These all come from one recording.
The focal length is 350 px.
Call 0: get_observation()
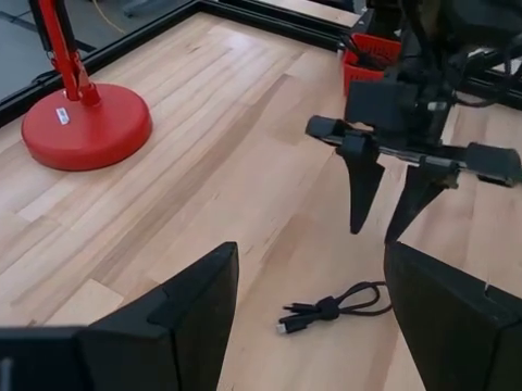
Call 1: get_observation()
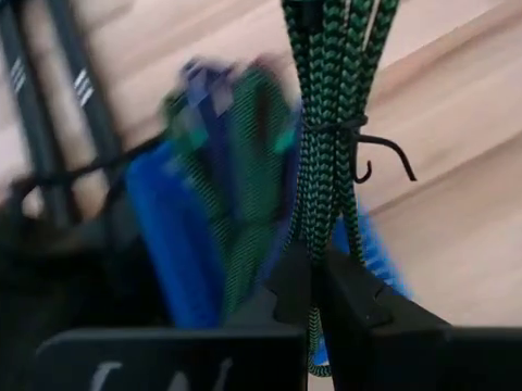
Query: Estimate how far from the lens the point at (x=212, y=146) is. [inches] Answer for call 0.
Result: 18.2 inches.
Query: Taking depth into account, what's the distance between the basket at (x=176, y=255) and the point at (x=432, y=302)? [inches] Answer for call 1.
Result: 6.6 inches.
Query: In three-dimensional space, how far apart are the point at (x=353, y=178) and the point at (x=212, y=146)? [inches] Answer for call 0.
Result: 8.3 inches.
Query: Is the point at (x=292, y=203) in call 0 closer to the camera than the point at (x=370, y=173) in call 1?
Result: No.
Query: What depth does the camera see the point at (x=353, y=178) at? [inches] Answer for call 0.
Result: 12.5 inches.
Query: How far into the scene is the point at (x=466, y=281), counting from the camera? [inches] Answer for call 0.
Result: 2.9 inches.
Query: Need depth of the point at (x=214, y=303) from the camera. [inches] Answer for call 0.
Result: 3.2 inches.
